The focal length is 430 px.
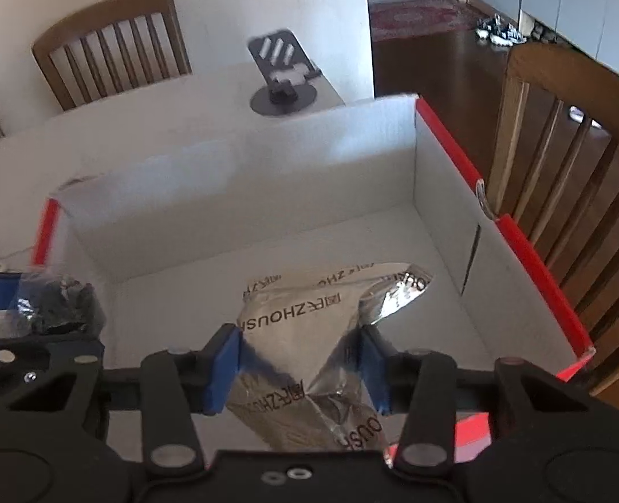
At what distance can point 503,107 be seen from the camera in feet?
1.97

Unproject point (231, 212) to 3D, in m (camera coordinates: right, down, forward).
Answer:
(-0.059, -0.030, 0.318)

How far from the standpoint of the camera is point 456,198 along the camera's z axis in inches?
10.13

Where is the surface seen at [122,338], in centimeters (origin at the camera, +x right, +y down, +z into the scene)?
(-14.5, 6.9, 30.6)

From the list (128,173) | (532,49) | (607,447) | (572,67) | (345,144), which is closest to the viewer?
(607,447)

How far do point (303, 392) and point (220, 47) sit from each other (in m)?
1.26

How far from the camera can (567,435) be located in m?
0.06

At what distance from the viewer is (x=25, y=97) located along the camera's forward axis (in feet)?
3.59

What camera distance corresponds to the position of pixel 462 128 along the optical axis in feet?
5.33

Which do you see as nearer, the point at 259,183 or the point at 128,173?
the point at 128,173

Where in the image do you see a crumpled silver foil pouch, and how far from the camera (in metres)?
(327, 317), 0.136 metres

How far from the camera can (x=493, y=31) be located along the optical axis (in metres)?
2.03

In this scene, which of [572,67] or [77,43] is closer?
[572,67]

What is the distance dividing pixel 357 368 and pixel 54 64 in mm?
1298

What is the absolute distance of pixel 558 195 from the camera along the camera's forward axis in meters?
0.59

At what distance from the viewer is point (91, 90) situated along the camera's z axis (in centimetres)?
112.4

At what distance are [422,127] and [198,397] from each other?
242mm

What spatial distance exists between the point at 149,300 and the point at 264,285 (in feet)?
0.69

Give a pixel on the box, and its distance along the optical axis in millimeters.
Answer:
(252, 209), 322 millimeters
